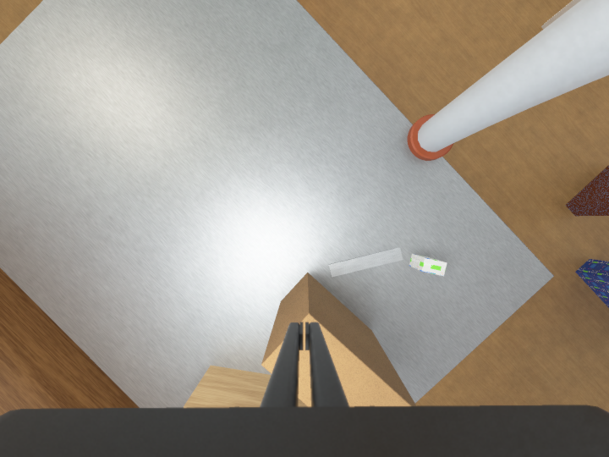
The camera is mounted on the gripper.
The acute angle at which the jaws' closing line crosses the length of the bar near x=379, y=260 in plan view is 14°.
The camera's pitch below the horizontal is 88°.
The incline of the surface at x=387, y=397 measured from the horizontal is 0°.
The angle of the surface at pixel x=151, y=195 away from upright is 90°.
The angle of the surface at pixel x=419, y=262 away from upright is 2°.
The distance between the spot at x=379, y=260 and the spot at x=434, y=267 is 0.11 m.
